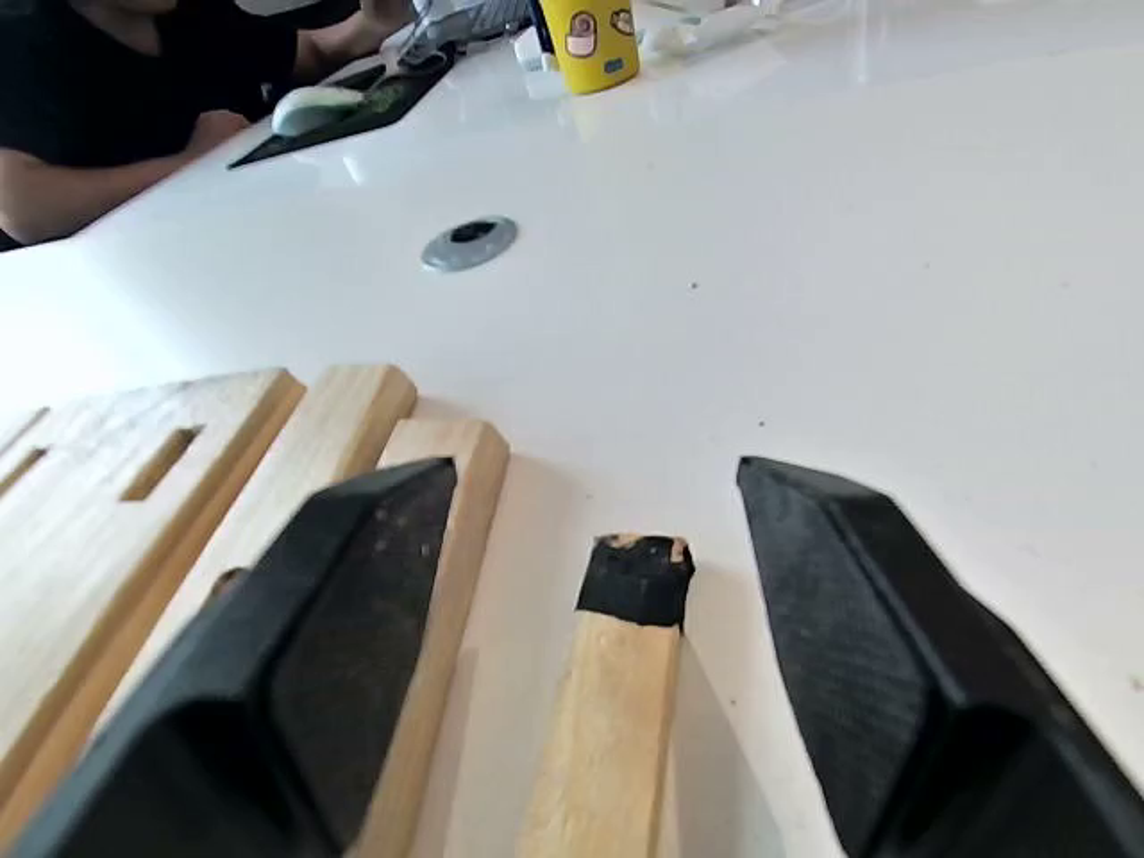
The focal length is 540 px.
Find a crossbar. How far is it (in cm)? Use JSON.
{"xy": [628, 715], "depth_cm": 11.0}
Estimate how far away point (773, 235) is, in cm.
23.9
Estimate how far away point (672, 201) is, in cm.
28.4
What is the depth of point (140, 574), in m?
0.15
